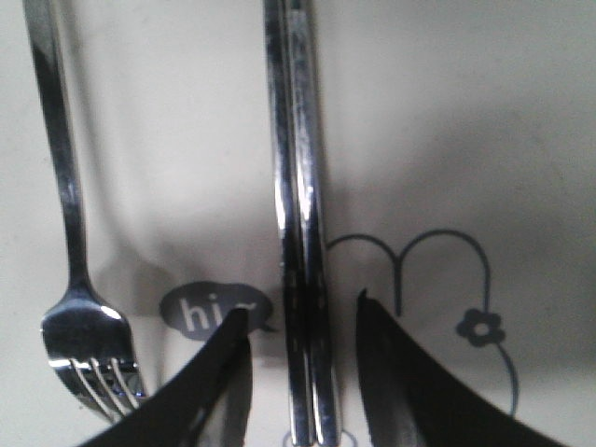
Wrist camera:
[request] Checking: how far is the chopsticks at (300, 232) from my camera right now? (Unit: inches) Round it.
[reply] 5 inches
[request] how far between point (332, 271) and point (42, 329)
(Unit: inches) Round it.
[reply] 3 inches
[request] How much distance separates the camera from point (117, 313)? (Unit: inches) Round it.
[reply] 5 inches
